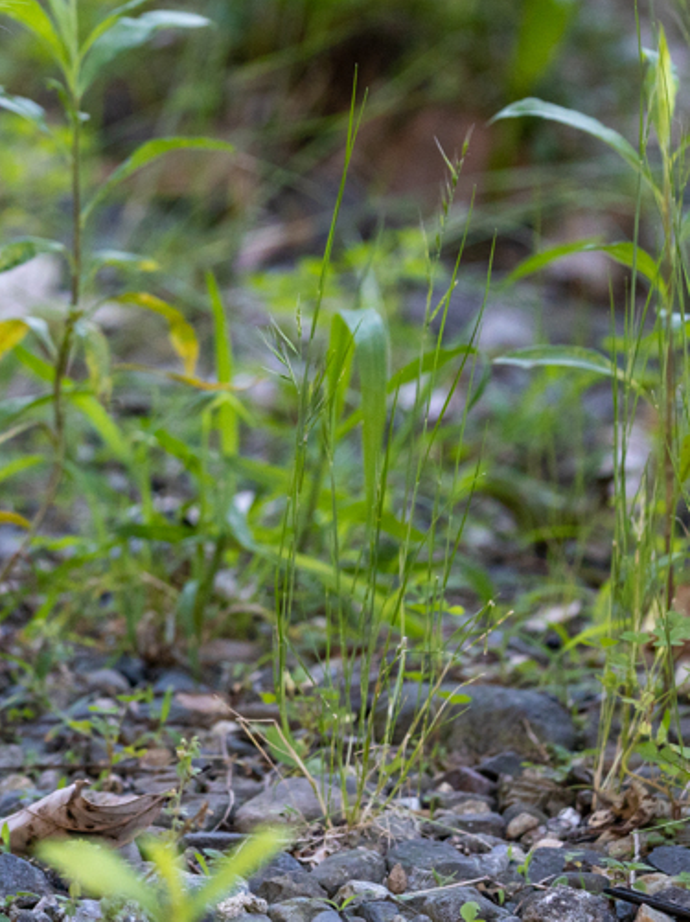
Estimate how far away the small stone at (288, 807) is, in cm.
231.4
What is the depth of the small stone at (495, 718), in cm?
236.1
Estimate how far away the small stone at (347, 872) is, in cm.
227.4
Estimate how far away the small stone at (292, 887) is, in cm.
226.5
